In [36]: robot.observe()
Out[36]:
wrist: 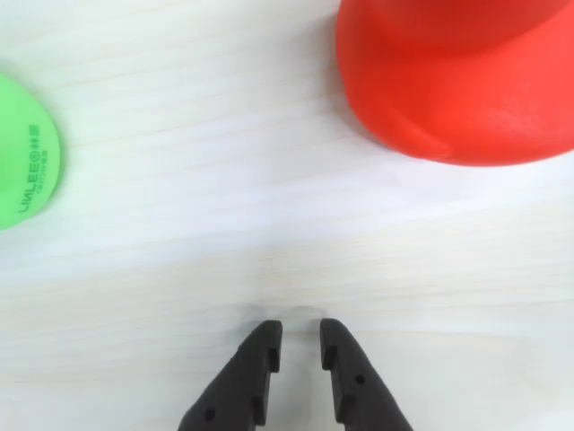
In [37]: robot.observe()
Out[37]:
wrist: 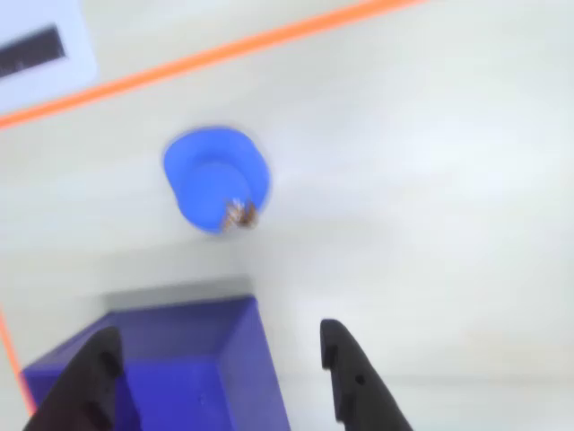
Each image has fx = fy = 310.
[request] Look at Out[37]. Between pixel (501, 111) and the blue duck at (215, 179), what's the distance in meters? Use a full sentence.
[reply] The segment joining pixel (501, 111) and the blue duck at (215, 179) has a length of 0.196 m.
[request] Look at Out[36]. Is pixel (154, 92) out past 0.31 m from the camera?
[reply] No
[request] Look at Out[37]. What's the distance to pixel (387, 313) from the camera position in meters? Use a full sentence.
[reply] Relative to the camera, pixel (387, 313) sits at a depth of 0.232 m.
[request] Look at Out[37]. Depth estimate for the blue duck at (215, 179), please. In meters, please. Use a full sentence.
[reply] By my estimate, the blue duck at (215, 179) is 0.228 m from the camera.
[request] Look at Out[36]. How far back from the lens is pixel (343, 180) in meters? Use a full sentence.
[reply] Along the camera's viewing axis, pixel (343, 180) is 0.116 m out.
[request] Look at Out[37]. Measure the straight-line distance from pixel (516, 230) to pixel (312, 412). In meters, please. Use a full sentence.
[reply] Measured point to point, pixel (516, 230) and pixel (312, 412) are 0.200 m apart.
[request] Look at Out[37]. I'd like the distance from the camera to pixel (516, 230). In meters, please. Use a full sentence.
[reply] The distance from the camera to pixel (516, 230) is 0.207 m.
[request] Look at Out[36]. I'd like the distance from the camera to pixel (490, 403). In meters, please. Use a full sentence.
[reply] Relative to the camera, pixel (490, 403) sits at a depth of 0.109 m.
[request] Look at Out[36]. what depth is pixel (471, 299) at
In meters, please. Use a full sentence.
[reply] Pixel (471, 299) lies at roughly 0.110 m from the camera.
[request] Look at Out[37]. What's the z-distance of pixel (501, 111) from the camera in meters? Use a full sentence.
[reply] The camera is separated from pixel (501, 111) by 0.202 m.
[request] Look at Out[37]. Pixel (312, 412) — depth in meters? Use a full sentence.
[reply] From the lens, pixel (312, 412) is about 0.253 m away.
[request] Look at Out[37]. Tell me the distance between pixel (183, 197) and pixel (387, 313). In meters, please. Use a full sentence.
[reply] From pixel (183, 197) to pixel (387, 313) it is 0.177 m.
